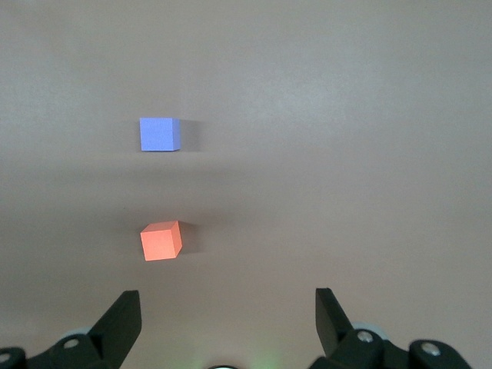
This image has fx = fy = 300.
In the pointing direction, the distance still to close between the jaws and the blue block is 40.2 centimetres.
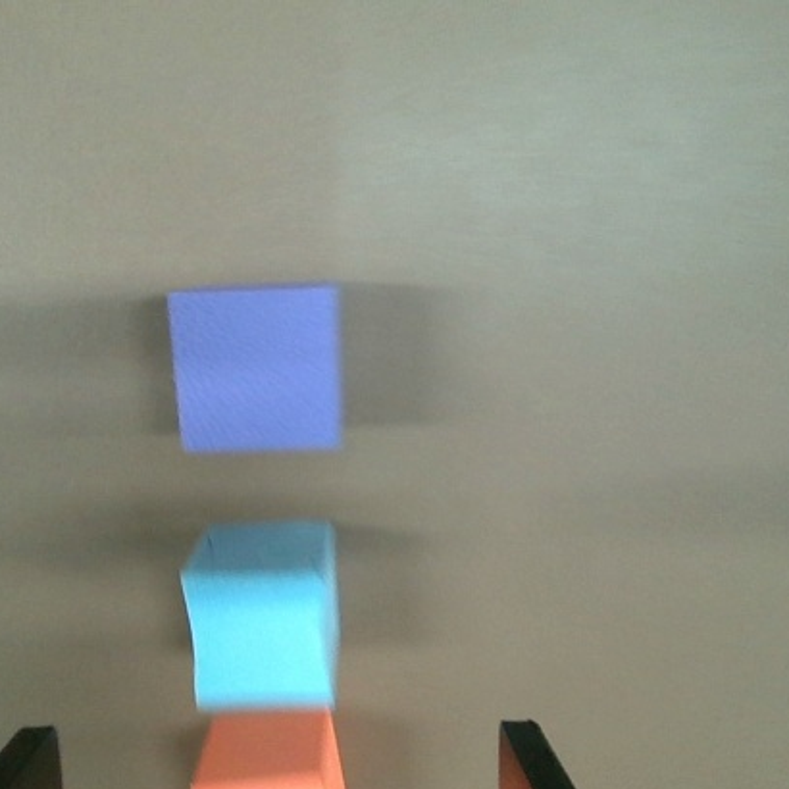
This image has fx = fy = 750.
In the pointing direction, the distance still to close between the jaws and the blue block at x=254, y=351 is 12.6 centimetres.
